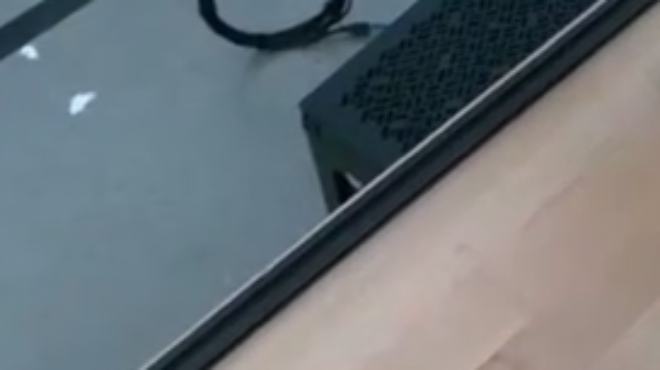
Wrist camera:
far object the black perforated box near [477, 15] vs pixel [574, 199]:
the black perforated box near [477, 15]
